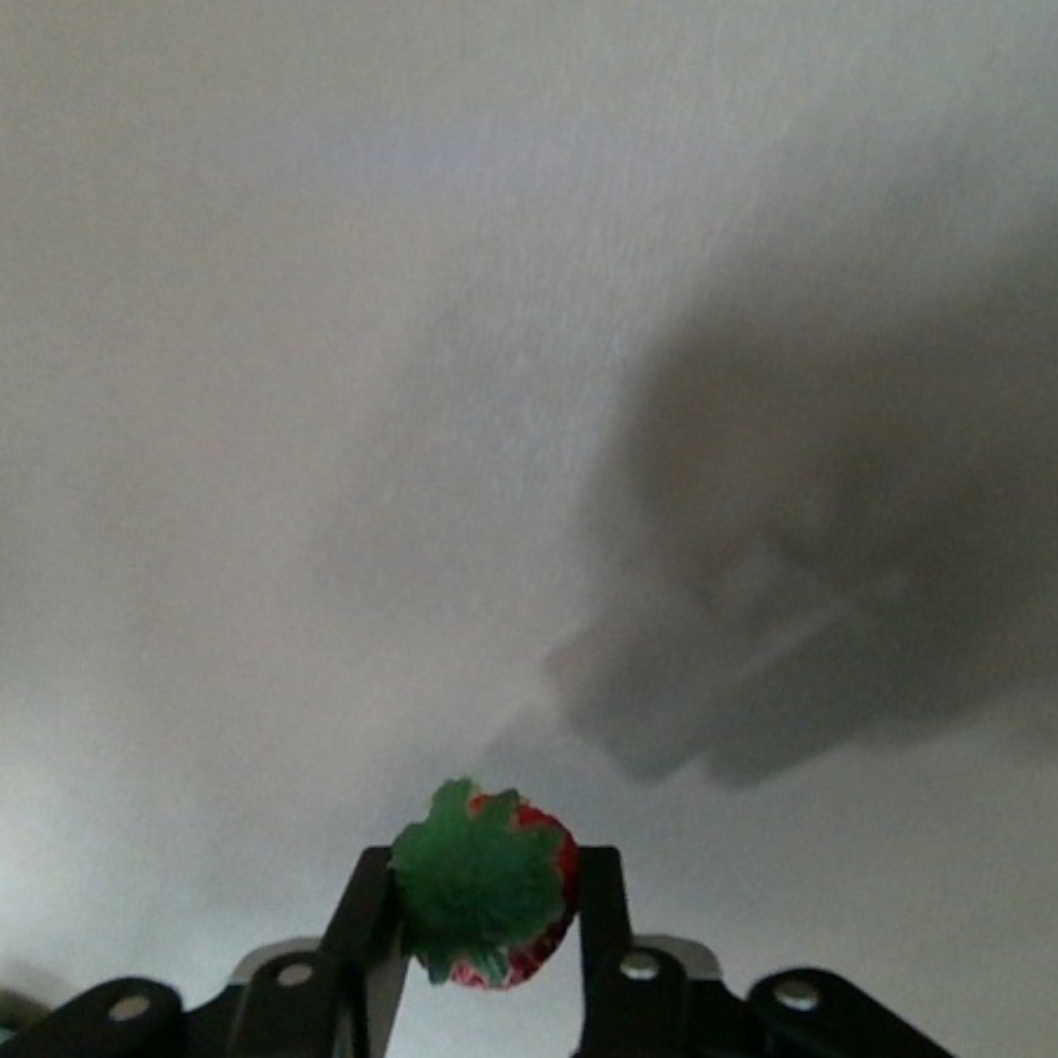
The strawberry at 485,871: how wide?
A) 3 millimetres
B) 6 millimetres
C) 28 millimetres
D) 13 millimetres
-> C
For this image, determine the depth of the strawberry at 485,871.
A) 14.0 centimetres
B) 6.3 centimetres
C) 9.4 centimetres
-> A
